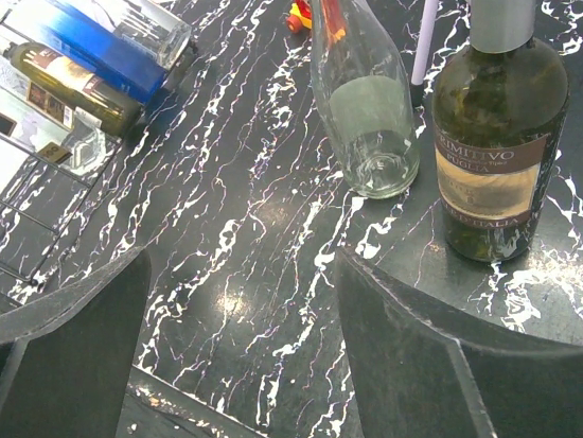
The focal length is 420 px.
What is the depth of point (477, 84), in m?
0.236
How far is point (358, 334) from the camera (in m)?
0.119
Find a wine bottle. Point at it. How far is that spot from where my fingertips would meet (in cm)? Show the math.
Where the fingertips would meet: pixel (240, 259), depth ≈ 14.9 cm
Wine bottle: pixel (60, 87), depth ≈ 64.9 cm
Forward = object depth − fingertip depth = 64.9 − 14.9 = 50.0 cm
Right of the fingertips ≈ -28.7 cm
Down from the fingertips ≈ -20.2 cm
Total distance = √(forward² + right² + down²) = √(50.0² + (-28.7)² + (-20.2)²) = 61.1 cm
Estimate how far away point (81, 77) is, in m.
0.654
